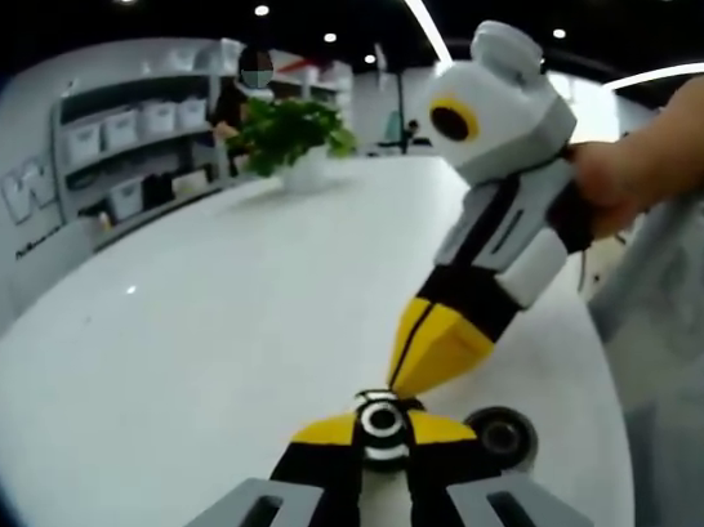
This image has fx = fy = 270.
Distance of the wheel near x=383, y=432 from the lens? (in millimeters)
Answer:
105 mm
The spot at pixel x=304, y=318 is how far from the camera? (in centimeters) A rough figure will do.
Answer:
23 cm
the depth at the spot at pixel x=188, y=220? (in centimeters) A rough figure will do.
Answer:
69 cm
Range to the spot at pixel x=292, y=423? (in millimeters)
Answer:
137 mm
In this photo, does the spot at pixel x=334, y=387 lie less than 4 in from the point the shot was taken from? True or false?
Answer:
false
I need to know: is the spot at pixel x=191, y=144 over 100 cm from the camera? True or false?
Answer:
true
